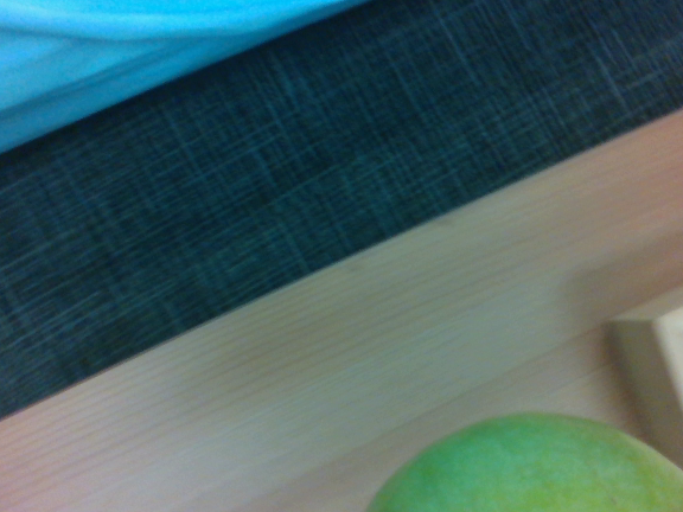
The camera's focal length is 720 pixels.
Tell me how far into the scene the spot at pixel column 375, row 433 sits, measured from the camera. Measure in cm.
28.0
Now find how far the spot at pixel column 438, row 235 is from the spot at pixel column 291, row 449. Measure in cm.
10.5
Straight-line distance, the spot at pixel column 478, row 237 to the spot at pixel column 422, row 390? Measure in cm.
6.7
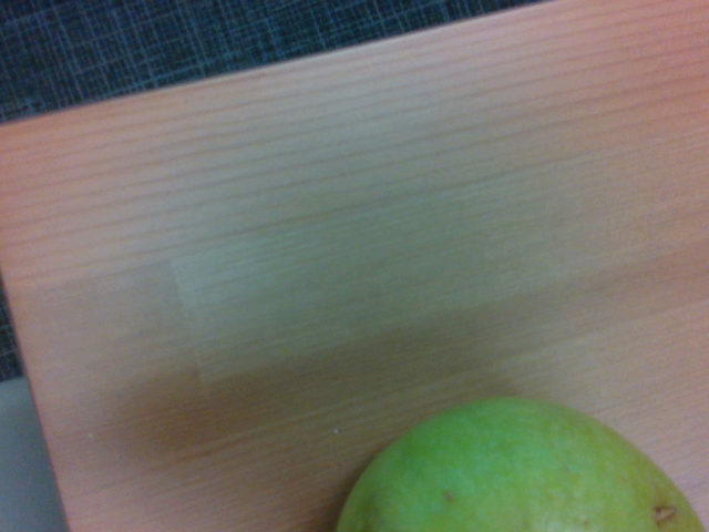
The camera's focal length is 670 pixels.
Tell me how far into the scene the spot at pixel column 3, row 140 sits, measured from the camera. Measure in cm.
15.6
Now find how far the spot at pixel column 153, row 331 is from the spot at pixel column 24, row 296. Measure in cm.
3.0
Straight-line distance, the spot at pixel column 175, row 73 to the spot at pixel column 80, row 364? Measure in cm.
48.6
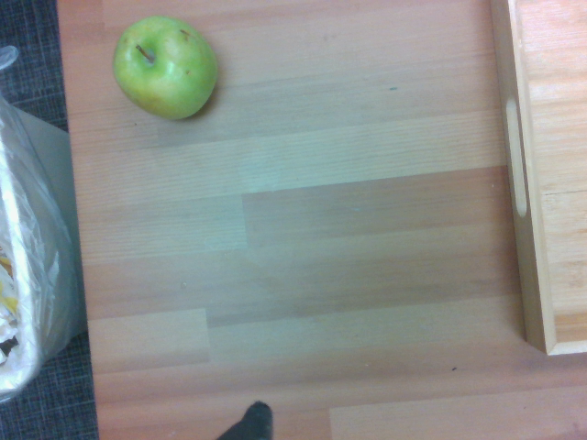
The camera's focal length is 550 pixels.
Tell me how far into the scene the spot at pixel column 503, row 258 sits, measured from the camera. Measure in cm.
42.3
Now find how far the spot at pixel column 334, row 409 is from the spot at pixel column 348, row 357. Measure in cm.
4.0
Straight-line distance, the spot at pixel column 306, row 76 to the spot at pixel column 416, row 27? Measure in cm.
9.3
